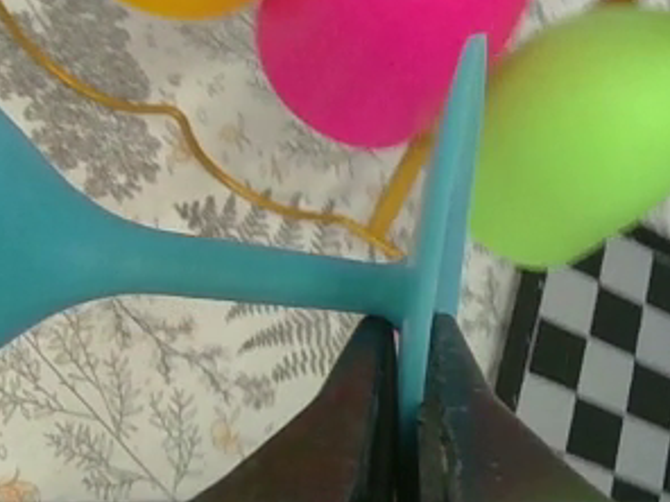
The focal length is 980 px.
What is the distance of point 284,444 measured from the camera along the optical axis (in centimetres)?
9.6

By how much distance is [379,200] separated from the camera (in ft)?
1.684

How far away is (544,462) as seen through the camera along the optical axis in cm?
8.9

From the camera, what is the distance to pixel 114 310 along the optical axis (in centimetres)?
49.0

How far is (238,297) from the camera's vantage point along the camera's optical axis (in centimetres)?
14.7

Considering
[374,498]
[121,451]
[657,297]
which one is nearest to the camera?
[374,498]

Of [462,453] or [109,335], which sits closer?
[462,453]

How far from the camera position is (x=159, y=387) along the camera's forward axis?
49.0 centimetres

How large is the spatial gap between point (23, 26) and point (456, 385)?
451mm

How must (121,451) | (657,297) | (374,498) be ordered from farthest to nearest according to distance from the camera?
(657,297) > (121,451) > (374,498)

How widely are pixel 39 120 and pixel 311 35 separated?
0.733ft

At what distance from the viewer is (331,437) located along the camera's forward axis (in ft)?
0.315

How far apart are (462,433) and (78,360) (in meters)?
0.408

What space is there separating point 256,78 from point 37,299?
42.0cm

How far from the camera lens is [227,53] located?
0.547 metres

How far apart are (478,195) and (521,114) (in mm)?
38

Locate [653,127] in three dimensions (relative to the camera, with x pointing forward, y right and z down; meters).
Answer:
(0.308, 0.103, -0.040)

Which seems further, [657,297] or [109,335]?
[657,297]

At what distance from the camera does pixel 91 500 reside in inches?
18.37

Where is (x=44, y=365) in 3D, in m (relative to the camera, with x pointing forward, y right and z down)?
(0.473, -0.135, 0.053)

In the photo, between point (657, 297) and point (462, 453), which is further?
point (657, 297)

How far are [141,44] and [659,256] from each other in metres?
0.340

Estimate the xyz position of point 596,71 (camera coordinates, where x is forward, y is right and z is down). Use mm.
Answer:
(309, 85, -58)
